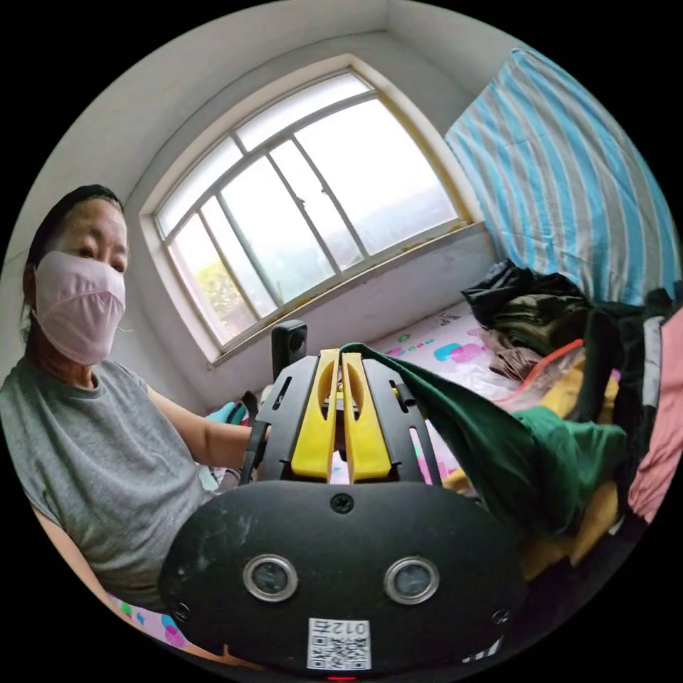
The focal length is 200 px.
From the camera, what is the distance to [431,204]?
1.344 meters

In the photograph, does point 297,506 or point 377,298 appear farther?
point 377,298

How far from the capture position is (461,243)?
47.84 inches

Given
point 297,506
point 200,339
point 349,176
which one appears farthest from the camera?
point 200,339

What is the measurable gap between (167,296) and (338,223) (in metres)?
1.918

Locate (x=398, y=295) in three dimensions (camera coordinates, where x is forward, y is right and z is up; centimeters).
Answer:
(145.5, 43.0, 40.2)

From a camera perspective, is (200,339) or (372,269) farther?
(200,339)

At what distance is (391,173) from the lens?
4.153 ft

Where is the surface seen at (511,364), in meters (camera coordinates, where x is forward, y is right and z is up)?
(0.569, 0.608, -0.057)

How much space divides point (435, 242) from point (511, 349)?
1.000m

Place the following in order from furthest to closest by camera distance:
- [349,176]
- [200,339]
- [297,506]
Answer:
[200,339], [349,176], [297,506]

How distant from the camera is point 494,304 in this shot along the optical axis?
715 millimetres

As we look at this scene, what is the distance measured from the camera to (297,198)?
1.418m

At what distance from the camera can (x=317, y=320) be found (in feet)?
5.257

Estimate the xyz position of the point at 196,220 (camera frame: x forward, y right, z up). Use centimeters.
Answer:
(155.1, -156.8, 137.0)

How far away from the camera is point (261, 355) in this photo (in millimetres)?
1800

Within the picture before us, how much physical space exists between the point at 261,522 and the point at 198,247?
8.314 ft

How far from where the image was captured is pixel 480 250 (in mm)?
1211

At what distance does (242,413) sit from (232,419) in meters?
0.129

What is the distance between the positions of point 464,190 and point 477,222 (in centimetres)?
28.9

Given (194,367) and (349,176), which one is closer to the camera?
(349,176)

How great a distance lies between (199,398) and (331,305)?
213.3 cm

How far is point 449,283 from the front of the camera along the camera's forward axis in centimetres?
136.4
